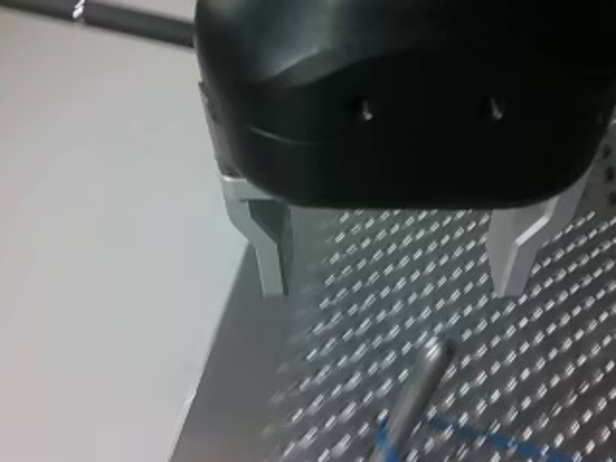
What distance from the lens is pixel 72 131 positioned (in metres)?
0.52

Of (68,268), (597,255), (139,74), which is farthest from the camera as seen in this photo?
(139,74)

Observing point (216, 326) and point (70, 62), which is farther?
point (70, 62)

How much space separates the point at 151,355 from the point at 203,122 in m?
0.25

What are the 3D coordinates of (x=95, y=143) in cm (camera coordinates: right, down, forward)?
(-17.8, -7.4, 51.2)

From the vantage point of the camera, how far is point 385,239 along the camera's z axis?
0.44 meters

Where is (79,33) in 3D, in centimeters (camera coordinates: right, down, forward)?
(-23.3, -20.2, 62.8)

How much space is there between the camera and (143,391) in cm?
35.2

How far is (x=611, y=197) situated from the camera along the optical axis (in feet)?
1.61

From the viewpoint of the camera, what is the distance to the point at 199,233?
438 millimetres

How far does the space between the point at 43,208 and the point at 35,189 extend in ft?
0.08

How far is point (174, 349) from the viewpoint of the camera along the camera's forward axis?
0.37 m

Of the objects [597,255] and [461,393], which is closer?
[461,393]

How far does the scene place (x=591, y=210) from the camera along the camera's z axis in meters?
0.48

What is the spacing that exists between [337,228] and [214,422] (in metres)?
0.17

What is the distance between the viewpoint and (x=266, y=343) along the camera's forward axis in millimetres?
376

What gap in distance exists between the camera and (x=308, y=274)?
16.29 inches

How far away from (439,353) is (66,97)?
466 millimetres

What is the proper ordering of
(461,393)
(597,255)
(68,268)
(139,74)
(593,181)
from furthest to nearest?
(139,74) > (593,181) > (597,255) > (68,268) > (461,393)

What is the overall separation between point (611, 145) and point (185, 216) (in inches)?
15.44

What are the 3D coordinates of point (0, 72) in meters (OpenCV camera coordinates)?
(-0.283, -0.147, 0.570)

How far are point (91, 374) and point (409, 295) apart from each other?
0.690 ft

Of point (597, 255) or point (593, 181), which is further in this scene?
point (593, 181)
